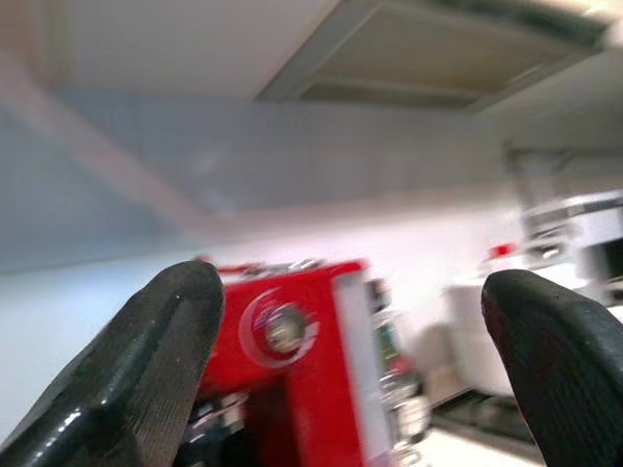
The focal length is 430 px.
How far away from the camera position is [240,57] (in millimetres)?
555

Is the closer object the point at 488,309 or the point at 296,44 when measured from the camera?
the point at 488,309

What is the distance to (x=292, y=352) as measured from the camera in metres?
0.407

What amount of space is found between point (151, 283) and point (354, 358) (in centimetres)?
39.5

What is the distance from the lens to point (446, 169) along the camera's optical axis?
892mm

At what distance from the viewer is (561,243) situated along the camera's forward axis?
0.886 m

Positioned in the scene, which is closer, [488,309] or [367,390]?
[488,309]

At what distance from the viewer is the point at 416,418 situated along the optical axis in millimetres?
592

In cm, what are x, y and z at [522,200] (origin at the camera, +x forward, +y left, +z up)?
(101.4, -51.5, 8.1)

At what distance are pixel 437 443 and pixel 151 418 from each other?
62.1 centimetres

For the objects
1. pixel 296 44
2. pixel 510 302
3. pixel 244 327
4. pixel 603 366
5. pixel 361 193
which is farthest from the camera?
pixel 361 193

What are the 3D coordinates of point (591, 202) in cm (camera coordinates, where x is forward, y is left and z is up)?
(105.3, -71.3, 8.0)

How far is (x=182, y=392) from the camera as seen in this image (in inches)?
3.06

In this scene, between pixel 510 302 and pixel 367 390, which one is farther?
pixel 367 390

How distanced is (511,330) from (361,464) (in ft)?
1.346

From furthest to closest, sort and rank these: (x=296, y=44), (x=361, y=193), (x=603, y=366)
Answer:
1. (x=361, y=193)
2. (x=296, y=44)
3. (x=603, y=366)

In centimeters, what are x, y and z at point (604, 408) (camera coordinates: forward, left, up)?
(6.0, -4.2, -2.5)

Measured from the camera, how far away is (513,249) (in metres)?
0.855

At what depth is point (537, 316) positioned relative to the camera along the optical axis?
7.7 centimetres

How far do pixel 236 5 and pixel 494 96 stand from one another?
63.7 centimetres

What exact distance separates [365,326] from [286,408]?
121 millimetres

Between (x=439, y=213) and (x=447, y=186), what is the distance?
0.069m

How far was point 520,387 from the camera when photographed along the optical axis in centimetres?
8.4
